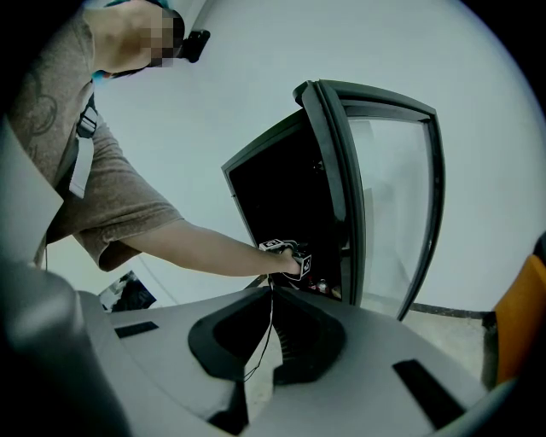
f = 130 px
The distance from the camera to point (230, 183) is 411 mm.
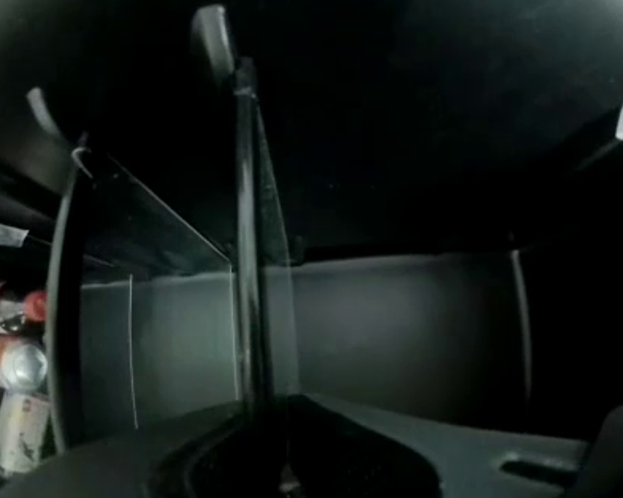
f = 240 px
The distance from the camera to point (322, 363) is 256 mm.
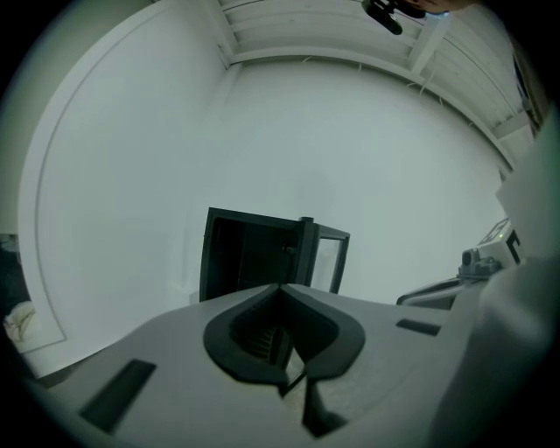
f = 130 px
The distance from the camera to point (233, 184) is 829 mm.
